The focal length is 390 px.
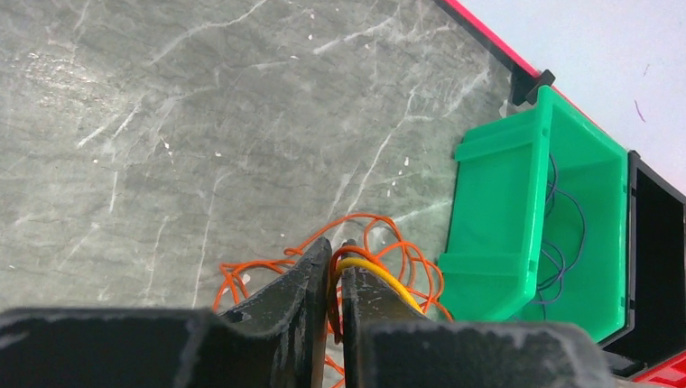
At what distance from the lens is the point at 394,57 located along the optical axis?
11.83 inches

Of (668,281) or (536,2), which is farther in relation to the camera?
(668,281)

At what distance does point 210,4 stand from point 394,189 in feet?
0.544

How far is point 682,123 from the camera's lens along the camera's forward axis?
1.293ft

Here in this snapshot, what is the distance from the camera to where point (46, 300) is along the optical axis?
0.173m

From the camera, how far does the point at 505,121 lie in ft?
0.944

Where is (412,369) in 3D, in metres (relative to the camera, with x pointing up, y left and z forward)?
(-0.014, -0.006, 0.031)

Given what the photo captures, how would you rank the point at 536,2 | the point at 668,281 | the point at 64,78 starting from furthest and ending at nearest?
the point at 668,281 > the point at 536,2 > the point at 64,78

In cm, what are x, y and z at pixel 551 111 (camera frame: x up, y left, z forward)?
(5.5, -13.8, 25.5)

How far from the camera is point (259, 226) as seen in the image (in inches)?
8.95

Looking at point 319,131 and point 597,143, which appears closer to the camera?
point 319,131

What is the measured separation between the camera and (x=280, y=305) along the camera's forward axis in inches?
3.30

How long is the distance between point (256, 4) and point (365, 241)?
16.7cm

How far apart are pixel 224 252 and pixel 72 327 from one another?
7.36 inches

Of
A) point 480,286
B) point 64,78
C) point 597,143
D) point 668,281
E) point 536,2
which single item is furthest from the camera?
point 668,281

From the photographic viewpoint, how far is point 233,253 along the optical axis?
0.714ft

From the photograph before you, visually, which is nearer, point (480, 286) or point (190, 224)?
point (190, 224)

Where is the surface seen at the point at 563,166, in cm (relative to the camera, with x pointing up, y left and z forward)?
(2.4, -19.3, 33.5)

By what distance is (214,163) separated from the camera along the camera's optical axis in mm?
219

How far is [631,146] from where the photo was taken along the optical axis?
0.398m

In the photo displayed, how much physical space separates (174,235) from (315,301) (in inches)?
5.41

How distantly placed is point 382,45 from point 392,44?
1.1 cm

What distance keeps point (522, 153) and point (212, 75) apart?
0.202 m
